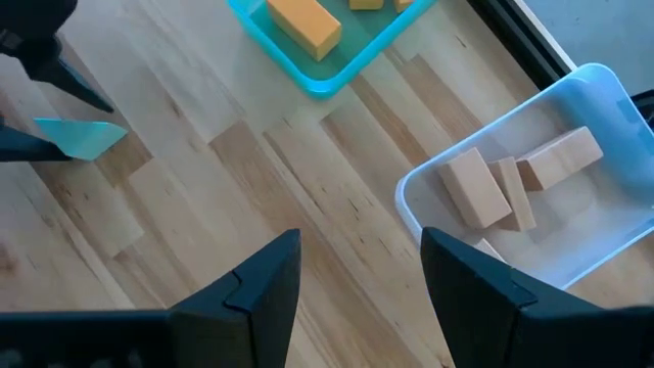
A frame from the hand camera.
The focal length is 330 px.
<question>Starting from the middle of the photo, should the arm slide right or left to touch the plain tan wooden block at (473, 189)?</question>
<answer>Right</answer>
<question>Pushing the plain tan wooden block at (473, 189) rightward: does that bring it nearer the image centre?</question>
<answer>No</answer>
